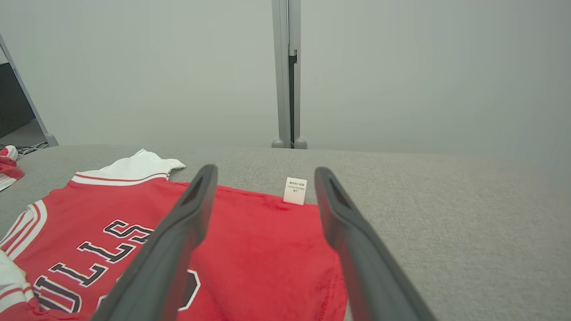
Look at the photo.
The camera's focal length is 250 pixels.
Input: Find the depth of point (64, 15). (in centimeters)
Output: 67.2 centimeters.
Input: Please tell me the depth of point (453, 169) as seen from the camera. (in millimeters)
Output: 396 millimeters.
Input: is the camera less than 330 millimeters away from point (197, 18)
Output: No.
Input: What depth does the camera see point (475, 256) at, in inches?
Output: 9.9 inches.
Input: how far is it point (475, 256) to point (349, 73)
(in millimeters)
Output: 520 millimeters.
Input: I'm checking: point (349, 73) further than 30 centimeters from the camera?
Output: Yes.
